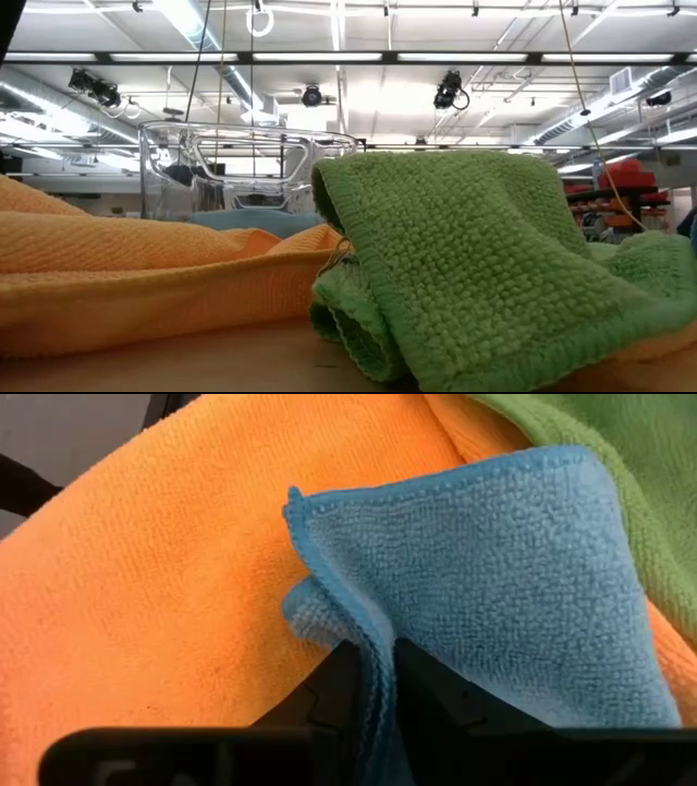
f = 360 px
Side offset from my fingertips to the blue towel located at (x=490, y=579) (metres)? The lateral move that lines the hand up with the blue towel located at (x=490, y=579) is 0.026 metres to the right.
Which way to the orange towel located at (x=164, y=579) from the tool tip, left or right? To bring the tool in line with the orange towel located at (x=164, y=579), nudge it left.
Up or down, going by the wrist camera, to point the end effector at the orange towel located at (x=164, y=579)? To point straight at the orange towel located at (x=164, y=579), the robot's hand shifts in its camera picture up.
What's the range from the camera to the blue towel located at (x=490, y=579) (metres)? The distance between the lens and the blue towel located at (x=490, y=579) is 0.089 metres.
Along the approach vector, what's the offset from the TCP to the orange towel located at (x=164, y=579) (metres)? Along the gripper's pointing direction, the orange towel located at (x=164, y=579) lies ahead of the fingertips by 0.010 metres.
